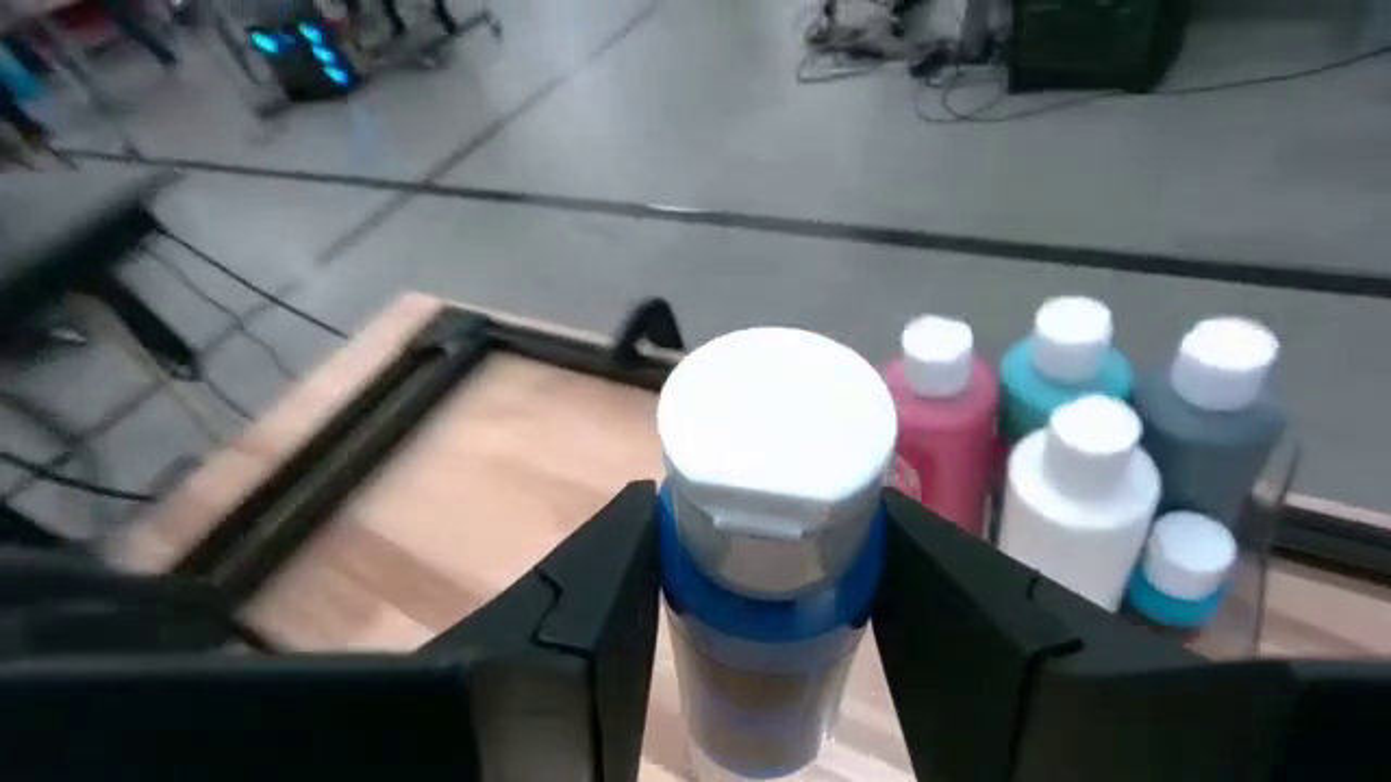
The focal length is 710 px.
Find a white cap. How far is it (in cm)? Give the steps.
Pixel: (1229, 348)
Edges: (1203, 407), (1242, 319)
Size in the image = sqrt((1242 - 1203)**2 + (407 - 319)**2) = 96 px
Actual size ~ 3.5 cm
Distance from the camera = focal length * actual size / size in the image = 710 * 3.5 / 96 = 25.9 cm
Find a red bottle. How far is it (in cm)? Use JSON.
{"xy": [944, 387], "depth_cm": 29.2}
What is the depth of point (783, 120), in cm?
278.0
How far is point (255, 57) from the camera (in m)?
4.365
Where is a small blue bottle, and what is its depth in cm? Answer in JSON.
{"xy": [1066, 366], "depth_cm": 28.0}
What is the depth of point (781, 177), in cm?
247.5
